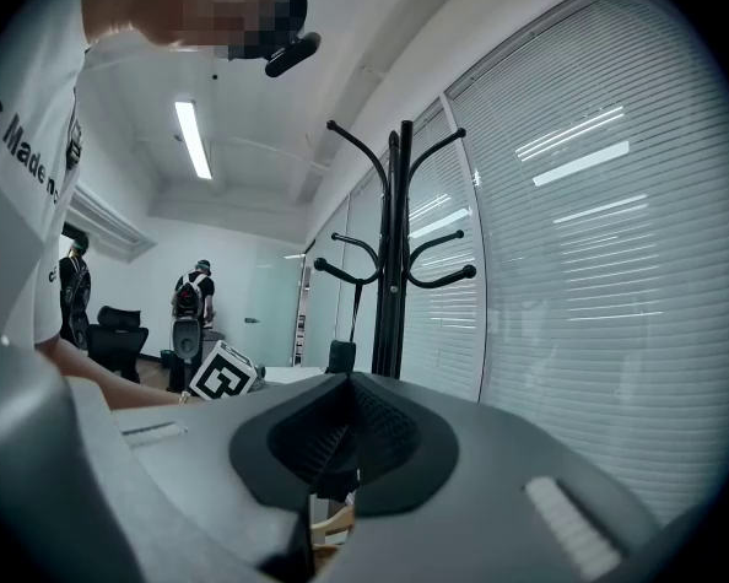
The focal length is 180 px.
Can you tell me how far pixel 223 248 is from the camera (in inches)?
134.45

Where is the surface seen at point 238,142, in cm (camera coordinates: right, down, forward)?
(-226.3, -269.7, 237.3)

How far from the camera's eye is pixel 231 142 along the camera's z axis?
2324 millimetres

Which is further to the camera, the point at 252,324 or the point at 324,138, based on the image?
the point at 252,324

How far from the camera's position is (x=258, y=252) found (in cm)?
374.8

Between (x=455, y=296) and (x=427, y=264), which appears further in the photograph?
(x=427, y=264)

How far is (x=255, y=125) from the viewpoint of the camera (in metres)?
2.13

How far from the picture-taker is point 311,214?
4.03m

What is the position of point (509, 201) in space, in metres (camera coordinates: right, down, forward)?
(0.590, -0.354, 0.596)

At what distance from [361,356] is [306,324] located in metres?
2.08

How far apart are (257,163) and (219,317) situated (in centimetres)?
330.0

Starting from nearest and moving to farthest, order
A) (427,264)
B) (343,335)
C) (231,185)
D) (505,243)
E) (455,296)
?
(505,243) → (455,296) → (427,264) → (343,335) → (231,185)

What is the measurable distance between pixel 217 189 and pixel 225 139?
64.25 inches

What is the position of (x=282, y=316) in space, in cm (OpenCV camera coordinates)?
(-181.2, 55.7, 389.5)

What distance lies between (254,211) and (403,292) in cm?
468.2

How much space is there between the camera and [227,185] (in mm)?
3418

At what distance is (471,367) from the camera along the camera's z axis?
0.69 m

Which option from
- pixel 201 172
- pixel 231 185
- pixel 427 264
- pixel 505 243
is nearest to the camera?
pixel 505 243

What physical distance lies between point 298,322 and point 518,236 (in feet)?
13.42

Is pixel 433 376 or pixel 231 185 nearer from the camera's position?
pixel 433 376

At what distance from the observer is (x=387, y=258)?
0.44 metres

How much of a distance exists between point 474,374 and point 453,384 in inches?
4.77

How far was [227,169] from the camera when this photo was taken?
2.93 meters
